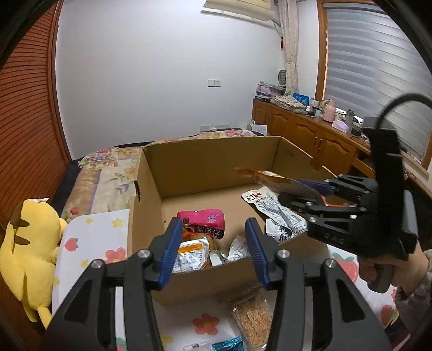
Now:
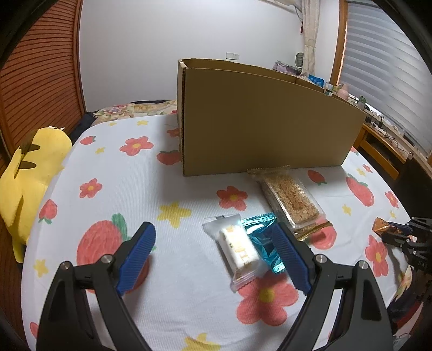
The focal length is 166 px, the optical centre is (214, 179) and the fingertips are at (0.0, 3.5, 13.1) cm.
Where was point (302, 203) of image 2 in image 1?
[266, 330]
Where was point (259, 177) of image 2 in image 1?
[230, 303]
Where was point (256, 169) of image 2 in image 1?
[226, 298]
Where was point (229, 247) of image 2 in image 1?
out of view
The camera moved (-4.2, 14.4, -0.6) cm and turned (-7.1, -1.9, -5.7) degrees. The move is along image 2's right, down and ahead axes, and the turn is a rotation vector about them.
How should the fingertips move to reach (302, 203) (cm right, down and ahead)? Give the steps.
Same point in image 1: (266, 330)
Lens distortion: too large to triangulate
Estimated depth ≈ 15.6 cm
Right of the camera ≈ 9.2 cm
Down from the camera ≈ 2.6 cm
Offset = (right, down, depth) − fingertips = (9.2, 2.6, 15.6) − (0.0, 3.5, 13.1) = (9.2, -0.9, 2.5) cm
If I closed now, would that point be between the fingertips? no
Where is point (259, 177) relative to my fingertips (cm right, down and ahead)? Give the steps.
Same point in image 1: (230, 303)
Lens distortion: too large to triangulate
Estimated depth ≈ 18.9 cm
Right of the camera = (x − centre x) × depth ÷ focal length = (259 − 214) × 18.9 ÷ 166 = 5.1 cm
Down from the camera = (y − centre y) × depth ÷ focal length = (177 − 179) × 18.9 ÷ 166 = -0.2 cm
Offset = (right, down, depth) − fingertips = (5.1, -0.2, 18.9) − (0.0, 3.5, 13.1) = (5.1, -3.7, 5.8) cm
If I closed now, would that point be between the fingertips? no
